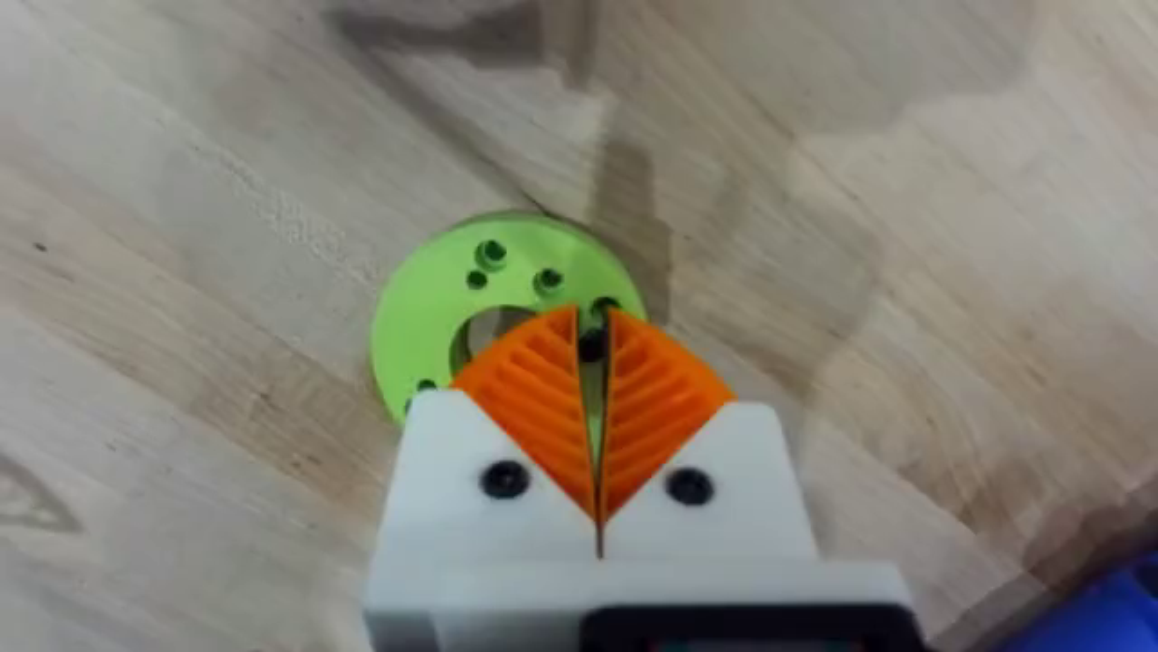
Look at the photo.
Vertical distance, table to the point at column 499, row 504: 120 millimeters
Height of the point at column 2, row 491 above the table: 0 millimeters
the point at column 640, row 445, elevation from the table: 105 millimeters
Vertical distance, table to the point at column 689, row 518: 124 millimeters
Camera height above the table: 215 millimeters
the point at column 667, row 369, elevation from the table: 81 millimeters
